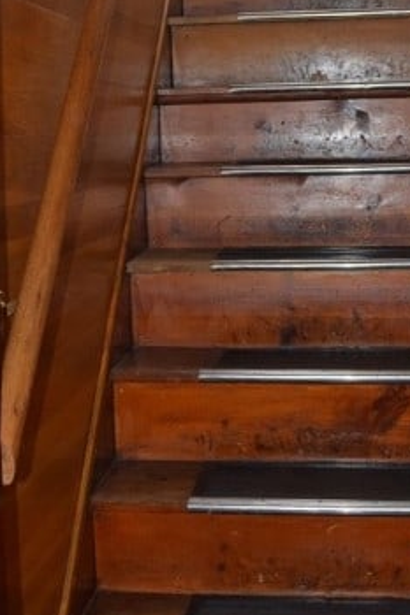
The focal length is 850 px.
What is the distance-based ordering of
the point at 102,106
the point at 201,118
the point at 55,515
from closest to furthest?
the point at 55,515
the point at 102,106
the point at 201,118

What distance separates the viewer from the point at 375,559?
5.31 feet

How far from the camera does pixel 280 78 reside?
232 centimetres

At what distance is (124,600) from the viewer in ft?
5.57

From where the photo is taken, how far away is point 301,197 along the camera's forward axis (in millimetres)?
2071

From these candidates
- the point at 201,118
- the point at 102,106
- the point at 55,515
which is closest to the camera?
the point at 55,515

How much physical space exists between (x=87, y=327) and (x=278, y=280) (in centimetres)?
44

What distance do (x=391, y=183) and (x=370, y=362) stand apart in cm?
49

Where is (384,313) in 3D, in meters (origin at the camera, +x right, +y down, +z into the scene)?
(0.40, 0.01, 1.89)

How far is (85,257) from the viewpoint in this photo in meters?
1.75

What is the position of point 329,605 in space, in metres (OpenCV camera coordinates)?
(0.23, 0.55, 1.63)

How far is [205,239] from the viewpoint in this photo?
7.02 ft

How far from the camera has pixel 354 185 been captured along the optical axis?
6.72 feet

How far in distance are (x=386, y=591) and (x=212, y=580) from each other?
33 centimetres

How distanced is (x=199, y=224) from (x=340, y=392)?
63cm

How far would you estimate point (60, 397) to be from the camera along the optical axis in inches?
62.7

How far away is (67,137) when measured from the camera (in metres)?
1.28

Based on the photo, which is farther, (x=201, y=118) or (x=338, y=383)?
(x=201, y=118)

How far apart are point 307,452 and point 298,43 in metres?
1.16

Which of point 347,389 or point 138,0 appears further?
point 138,0

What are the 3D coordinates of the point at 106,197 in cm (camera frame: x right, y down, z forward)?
(-22, -25, 190)

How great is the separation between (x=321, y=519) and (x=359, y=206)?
0.80 metres
